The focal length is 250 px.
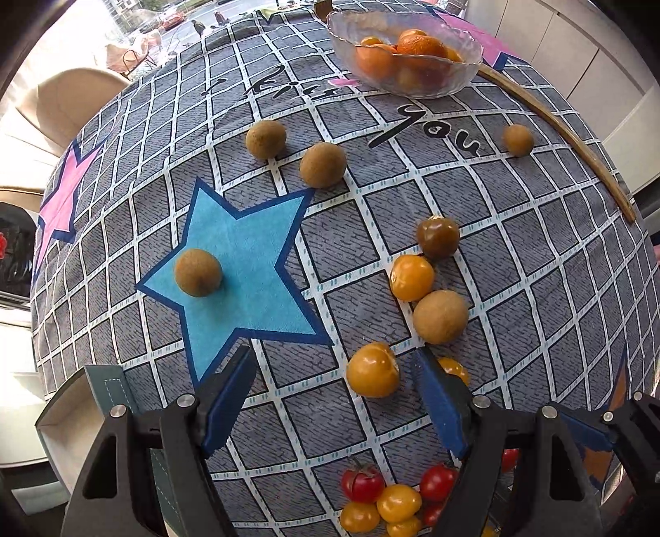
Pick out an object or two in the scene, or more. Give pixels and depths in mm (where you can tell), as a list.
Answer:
- small yellow cherry tomato [455, 368]
- glass bowl [406, 80]
- tablecloth [536, 255]: 125 mm

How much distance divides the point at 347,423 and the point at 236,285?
0.312ft

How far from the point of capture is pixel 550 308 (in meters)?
0.12

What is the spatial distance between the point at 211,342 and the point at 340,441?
0.292 feet

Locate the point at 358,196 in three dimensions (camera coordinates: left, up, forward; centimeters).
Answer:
(-1.5, 4.8, 13.9)

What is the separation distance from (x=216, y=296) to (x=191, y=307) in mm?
19

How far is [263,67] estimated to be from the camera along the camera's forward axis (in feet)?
0.58

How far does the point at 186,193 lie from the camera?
15.2 centimetres

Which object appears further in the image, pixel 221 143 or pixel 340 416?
pixel 221 143

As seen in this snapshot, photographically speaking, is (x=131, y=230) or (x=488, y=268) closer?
(x=488, y=268)

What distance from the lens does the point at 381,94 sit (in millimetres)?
159

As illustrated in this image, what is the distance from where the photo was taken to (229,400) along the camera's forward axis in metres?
0.08

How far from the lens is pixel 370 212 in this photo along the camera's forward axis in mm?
137

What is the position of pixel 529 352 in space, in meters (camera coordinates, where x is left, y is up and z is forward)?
(-0.117, -0.042, 0.114)

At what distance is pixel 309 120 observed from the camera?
15.5 centimetres

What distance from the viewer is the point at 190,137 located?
0.540 ft

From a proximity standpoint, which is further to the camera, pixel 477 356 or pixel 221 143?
pixel 221 143

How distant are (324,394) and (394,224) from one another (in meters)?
0.10
